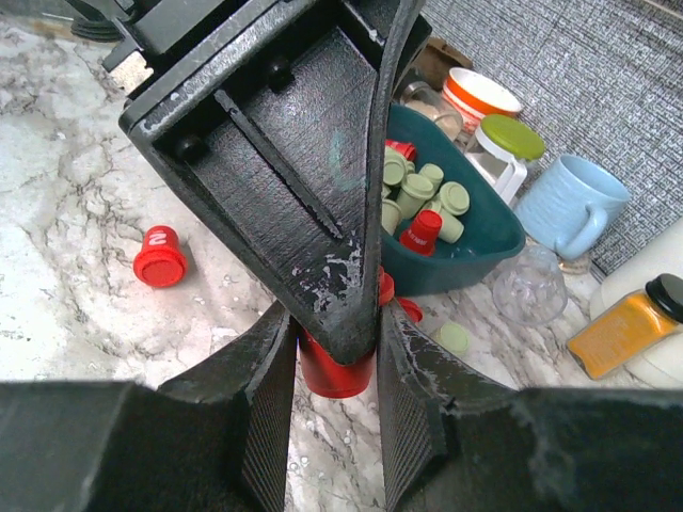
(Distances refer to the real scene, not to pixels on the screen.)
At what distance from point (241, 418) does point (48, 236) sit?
32.8cm

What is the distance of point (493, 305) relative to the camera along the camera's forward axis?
414 millimetres

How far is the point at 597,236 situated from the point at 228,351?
0.445 metres

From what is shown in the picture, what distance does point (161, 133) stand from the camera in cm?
9.7

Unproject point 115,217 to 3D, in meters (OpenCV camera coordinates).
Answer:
(-0.189, -0.034, 0.345)

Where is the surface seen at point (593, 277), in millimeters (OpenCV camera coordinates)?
(303, 24, 504)

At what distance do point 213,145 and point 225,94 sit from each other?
14 millimetres

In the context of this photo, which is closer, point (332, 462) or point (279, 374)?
point (279, 374)

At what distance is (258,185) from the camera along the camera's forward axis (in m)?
0.110

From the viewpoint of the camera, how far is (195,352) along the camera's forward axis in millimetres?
288

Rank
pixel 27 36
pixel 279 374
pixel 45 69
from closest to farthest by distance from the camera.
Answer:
pixel 279 374, pixel 45 69, pixel 27 36

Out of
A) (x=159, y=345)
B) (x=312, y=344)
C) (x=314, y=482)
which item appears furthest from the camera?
(x=159, y=345)

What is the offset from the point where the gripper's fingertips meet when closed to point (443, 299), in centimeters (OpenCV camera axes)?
(10.1, 2.1, 25.1)

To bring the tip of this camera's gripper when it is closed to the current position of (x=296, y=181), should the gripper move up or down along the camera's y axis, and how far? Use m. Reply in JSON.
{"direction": "up", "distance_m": 0.037}

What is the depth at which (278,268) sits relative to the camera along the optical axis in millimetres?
112

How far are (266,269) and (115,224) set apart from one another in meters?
0.284

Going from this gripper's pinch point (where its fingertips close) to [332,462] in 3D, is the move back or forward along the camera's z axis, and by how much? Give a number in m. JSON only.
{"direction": "forward", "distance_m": 0.119}

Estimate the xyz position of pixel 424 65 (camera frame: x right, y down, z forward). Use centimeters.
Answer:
(12.8, -30.8, 66.5)

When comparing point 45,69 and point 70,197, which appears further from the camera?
point 45,69

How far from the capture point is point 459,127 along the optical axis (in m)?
0.574

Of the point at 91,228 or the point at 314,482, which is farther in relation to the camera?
the point at 91,228

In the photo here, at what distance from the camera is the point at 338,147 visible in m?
0.109

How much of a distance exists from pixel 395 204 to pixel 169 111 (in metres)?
0.326

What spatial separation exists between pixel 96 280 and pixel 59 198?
92 millimetres

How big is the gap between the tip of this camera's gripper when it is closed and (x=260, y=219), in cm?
5.0

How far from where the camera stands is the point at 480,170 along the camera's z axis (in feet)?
1.763

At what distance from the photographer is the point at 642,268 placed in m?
0.395
